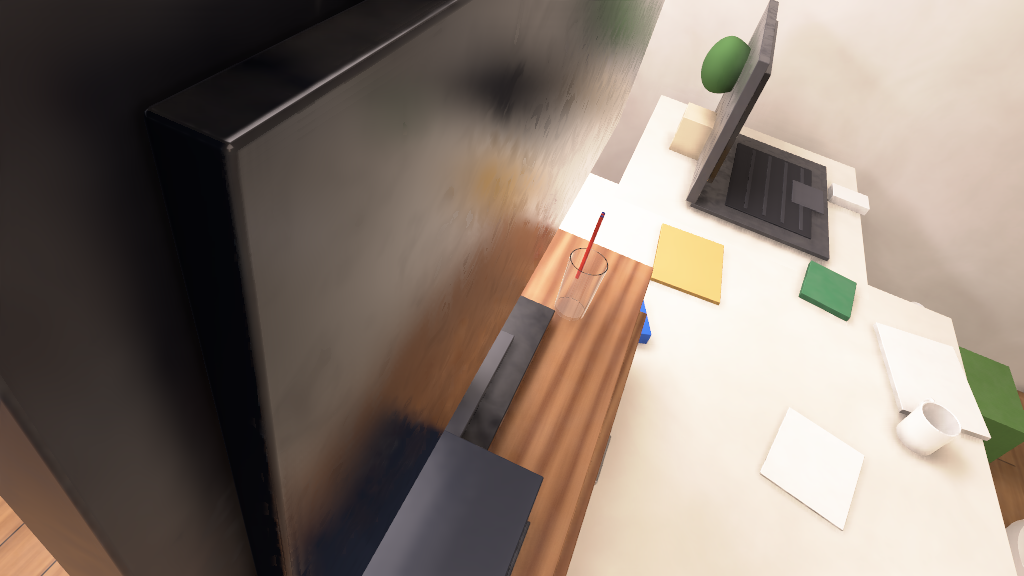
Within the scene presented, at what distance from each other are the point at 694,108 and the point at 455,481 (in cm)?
176.4

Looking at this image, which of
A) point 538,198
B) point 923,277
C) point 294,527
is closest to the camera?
point 294,527

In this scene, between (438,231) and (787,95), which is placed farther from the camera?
(787,95)

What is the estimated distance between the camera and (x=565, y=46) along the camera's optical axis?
0.341 metres

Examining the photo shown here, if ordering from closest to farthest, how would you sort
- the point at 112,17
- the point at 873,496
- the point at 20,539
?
the point at 112,17 < the point at 873,496 < the point at 20,539

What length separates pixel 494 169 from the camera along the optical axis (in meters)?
0.301

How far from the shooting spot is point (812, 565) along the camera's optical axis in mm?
1107

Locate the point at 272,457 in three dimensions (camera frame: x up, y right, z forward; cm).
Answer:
(-5.2, -7.4, 18.4)

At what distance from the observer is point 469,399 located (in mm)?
850

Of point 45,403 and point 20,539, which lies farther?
point 20,539

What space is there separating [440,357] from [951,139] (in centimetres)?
257.4

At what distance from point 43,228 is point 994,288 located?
3.194 m

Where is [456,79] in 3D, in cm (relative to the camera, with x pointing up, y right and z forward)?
(6.9, -1.8, 19.8)

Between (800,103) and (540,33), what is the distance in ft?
7.940

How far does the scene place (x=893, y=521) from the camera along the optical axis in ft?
3.978

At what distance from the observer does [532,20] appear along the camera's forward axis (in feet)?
0.835

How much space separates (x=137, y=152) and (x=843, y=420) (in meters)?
1.551

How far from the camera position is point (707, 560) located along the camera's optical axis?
107.0 cm

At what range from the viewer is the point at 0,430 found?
4.90 inches

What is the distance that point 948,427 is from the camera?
134.3 centimetres

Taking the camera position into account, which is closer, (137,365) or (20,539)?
(137,365)

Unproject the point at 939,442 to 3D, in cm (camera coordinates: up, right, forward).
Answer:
(-33.9, 93.8, 130.7)

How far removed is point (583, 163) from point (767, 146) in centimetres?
178.7
